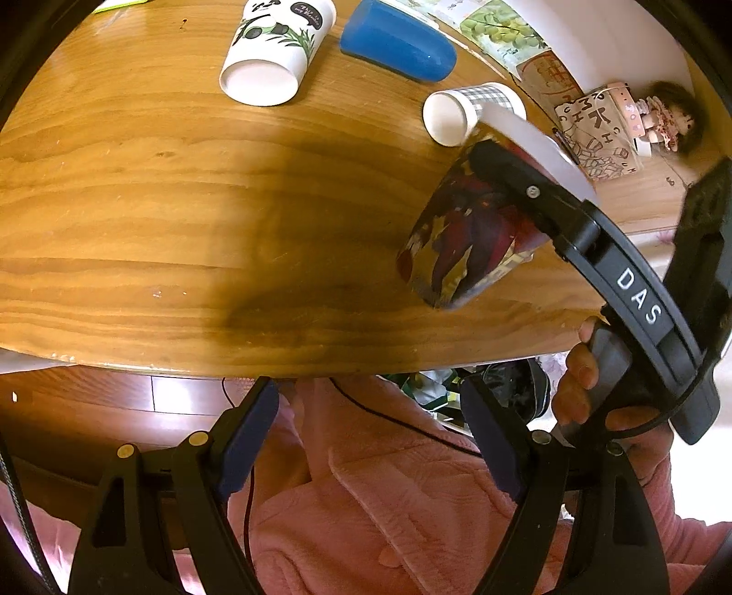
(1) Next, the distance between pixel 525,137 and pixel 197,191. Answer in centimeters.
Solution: That's roughly 17.5cm.
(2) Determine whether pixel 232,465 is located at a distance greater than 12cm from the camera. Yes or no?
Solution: no
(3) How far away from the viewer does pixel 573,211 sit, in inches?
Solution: That's 2.6in.
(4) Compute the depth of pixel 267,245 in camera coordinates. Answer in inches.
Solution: Its depth is about 6.2in.
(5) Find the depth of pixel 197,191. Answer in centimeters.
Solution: The depth is 13.8cm.
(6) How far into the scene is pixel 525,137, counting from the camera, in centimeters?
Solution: 8.7cm.
